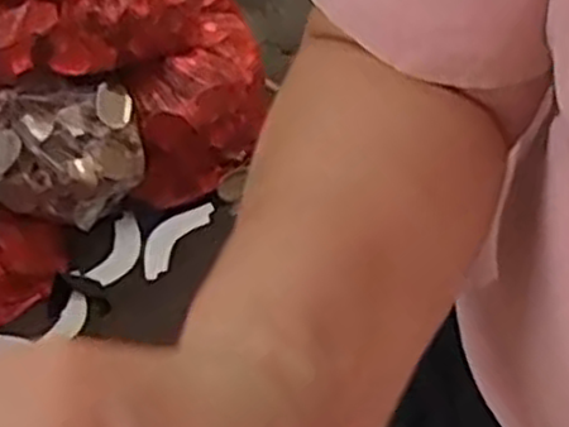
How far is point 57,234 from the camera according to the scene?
1120 mm

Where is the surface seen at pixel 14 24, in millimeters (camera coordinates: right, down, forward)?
(-289, -203, 984)

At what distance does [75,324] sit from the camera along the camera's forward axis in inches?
43.64

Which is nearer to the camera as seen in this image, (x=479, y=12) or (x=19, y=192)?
(x=479, y=12)

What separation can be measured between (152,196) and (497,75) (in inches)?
35.73

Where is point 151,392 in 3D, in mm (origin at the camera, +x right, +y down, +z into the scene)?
(-18, 24, 119)

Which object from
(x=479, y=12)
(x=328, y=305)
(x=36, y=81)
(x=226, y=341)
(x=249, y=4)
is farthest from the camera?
(x=249, y=4)

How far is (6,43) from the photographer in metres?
0.990

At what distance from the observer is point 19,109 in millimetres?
1060

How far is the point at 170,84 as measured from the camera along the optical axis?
1.135 m

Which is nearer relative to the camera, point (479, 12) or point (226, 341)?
point (226, 341)

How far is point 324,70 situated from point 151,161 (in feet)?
2.813

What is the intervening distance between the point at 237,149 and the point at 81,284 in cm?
27.1

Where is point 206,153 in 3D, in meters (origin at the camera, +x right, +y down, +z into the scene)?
(-0.101, -0.078, 1.180)

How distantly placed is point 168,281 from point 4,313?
202 mm

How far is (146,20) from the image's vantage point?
108.5 centimetres

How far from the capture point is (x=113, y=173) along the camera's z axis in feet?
3.542

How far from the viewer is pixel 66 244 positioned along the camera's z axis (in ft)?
3.722

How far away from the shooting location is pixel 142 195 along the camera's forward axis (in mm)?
1139

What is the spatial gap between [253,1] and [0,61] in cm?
61.2

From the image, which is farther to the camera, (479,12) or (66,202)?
(66,202)

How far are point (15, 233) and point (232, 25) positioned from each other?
1.301ft

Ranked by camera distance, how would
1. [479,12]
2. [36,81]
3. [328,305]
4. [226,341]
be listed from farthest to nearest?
[36,81], [479,12], [328,305], [226,341]
